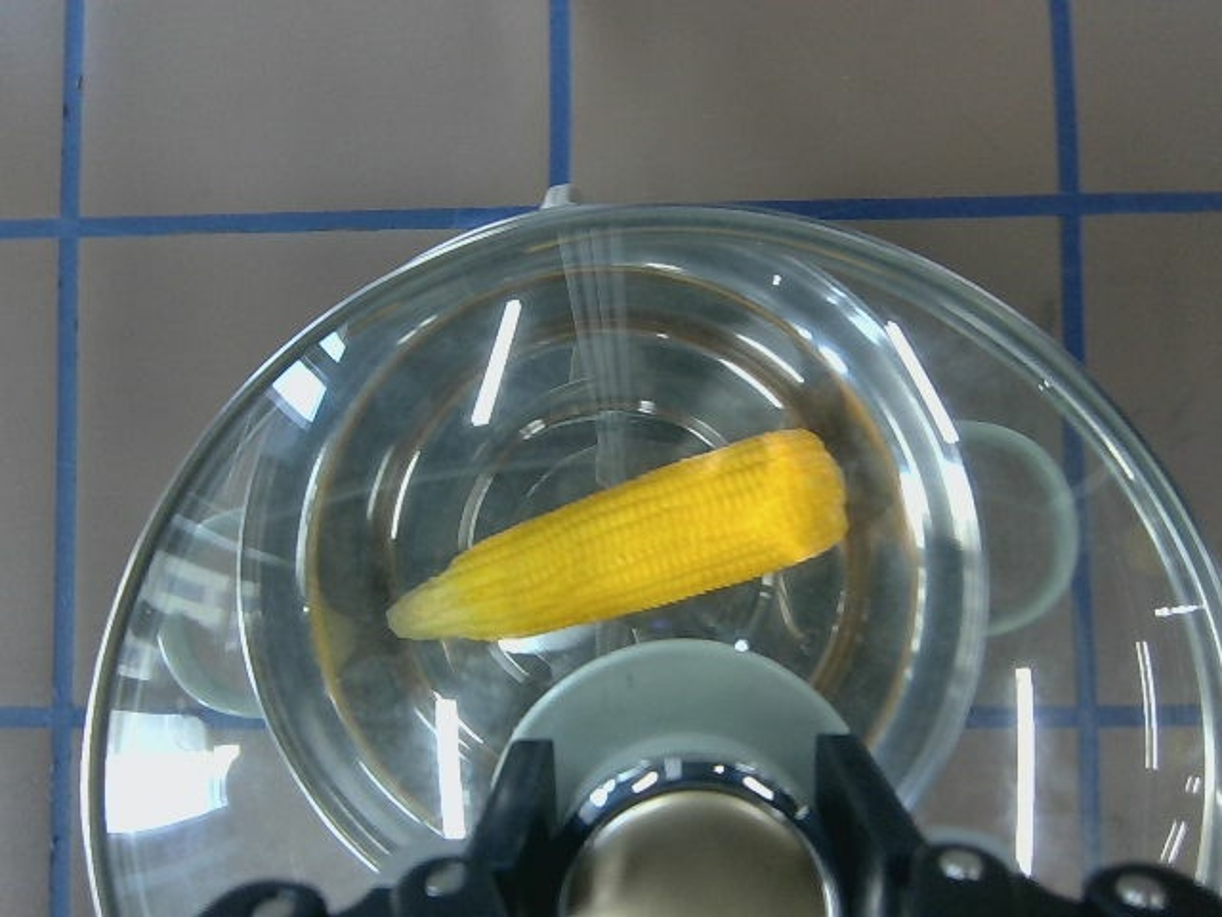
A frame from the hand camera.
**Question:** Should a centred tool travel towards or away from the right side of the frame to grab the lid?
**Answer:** towards

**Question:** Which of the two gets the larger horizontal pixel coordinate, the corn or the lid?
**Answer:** the lid

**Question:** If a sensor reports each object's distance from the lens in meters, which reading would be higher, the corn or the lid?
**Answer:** the lid

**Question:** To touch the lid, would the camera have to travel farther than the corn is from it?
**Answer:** yes

